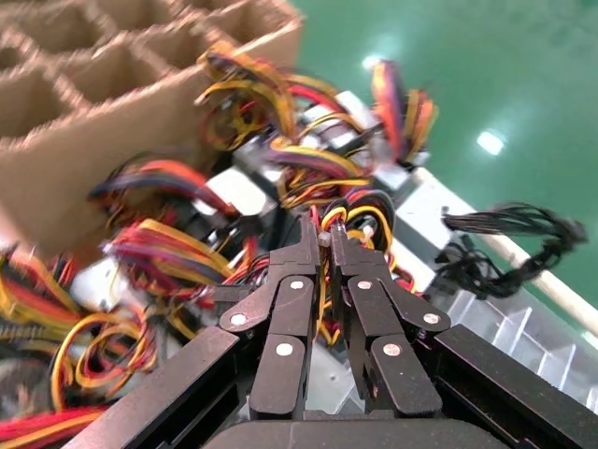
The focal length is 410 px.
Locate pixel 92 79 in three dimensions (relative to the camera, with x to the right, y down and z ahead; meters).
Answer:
(-0.227, -0.158, 0.443)

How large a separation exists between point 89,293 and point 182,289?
0.243 feet

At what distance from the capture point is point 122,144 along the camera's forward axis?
15.93 inches

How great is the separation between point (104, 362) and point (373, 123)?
1.279 ft

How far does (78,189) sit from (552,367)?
2.045 ft

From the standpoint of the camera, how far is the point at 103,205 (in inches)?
15.19

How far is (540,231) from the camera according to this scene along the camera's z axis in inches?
16.52

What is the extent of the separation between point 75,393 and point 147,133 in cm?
25.9

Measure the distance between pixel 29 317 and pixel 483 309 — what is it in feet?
1.784

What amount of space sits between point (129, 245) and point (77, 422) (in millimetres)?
117

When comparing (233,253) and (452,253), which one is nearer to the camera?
(233,253)

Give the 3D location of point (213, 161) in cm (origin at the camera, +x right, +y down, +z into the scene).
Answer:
(-10.7, -7.9, 51.1)

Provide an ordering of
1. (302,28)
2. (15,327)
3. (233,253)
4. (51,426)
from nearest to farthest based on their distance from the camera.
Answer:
(51,426) < (15,327) < (233,253) < (302,28)

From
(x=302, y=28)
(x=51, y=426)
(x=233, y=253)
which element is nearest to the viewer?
(x=51, y=426)

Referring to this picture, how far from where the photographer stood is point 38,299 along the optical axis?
0.294 m

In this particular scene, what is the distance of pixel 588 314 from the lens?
553 millimetres

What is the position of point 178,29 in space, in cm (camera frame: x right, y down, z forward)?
(-14.5, -23.5, 49.1)

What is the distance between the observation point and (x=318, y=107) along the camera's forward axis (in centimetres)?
46.4

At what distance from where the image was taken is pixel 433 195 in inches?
18.79

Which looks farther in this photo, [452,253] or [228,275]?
[452,253]

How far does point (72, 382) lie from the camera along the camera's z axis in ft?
0.866

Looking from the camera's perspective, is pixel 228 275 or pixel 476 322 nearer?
pixel 228 275

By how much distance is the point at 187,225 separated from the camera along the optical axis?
35.9cm
